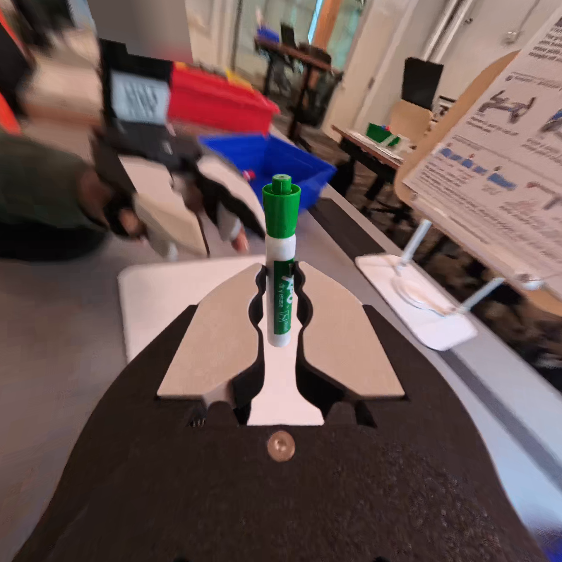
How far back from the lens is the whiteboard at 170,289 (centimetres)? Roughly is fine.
31 cm
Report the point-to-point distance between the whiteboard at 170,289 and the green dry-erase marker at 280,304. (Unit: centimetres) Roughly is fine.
22 cm
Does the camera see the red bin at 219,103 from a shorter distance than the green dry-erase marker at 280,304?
no
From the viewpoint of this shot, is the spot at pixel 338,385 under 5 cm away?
no
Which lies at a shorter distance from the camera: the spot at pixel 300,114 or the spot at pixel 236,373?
the spot at pixel 236,373
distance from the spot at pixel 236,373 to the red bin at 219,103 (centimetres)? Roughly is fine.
88 cm
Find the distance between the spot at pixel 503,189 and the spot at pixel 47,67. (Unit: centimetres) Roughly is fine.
116 cm
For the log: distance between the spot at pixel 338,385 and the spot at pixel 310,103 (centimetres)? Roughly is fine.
406 cm
